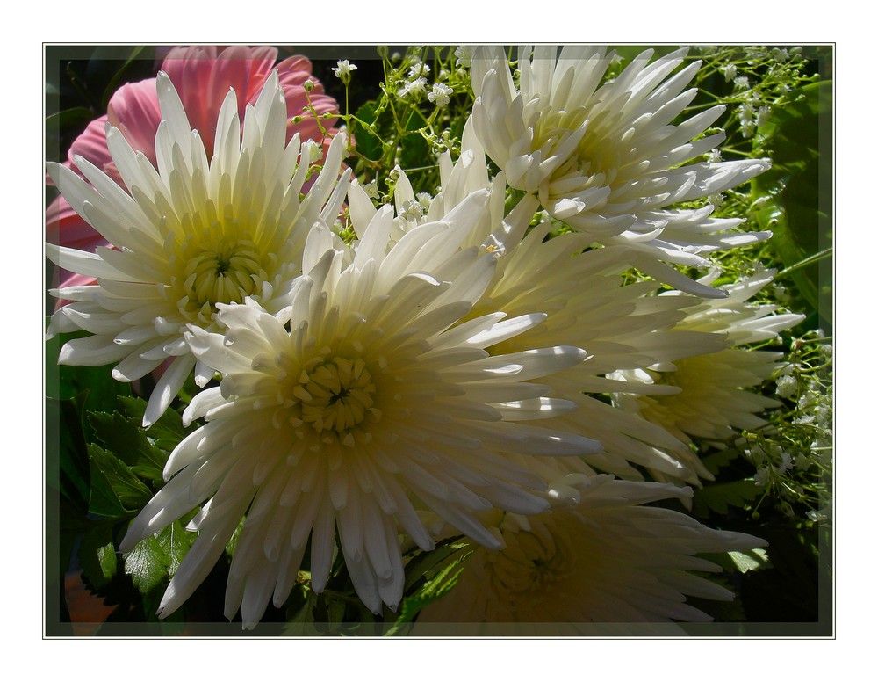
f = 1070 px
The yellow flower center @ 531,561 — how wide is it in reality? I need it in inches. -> Somewhere near 0.9 inches.
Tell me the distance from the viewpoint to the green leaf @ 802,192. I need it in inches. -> That's 13.5 inches.
